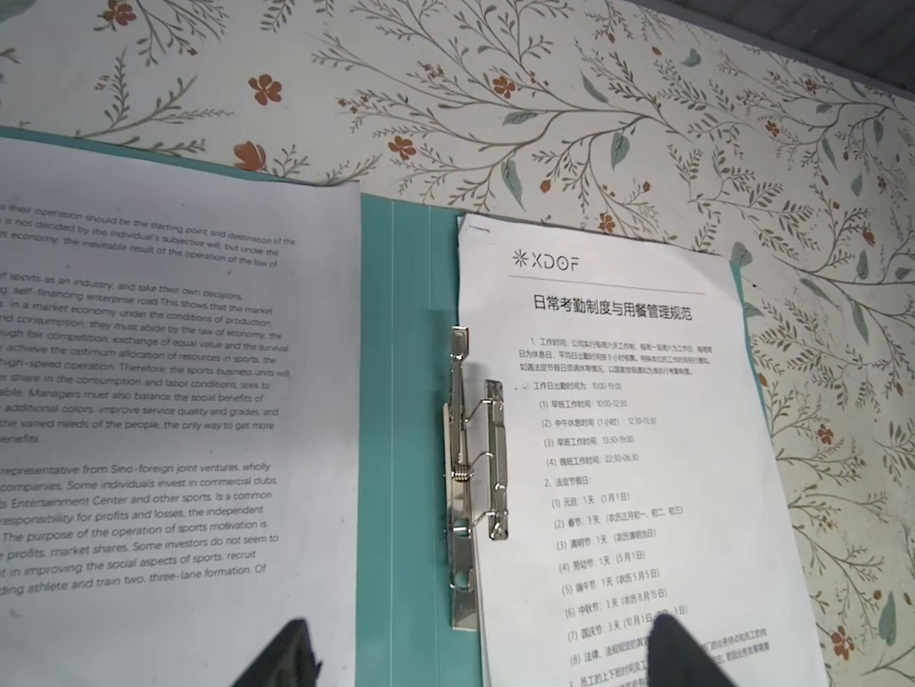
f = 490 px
Relative to the hand, does the teal folder near x=408, y=457 fall on the left or right? Answer: left
Is the teal folder near x=408, y=457 beyond where the jaws end up after a 290 mm advance along their pointing direction? Answer: no
Tell me if the tool tip is pointed at the metal clip near x=476, y=457 with no more than 40 mm of miss. Answer: no
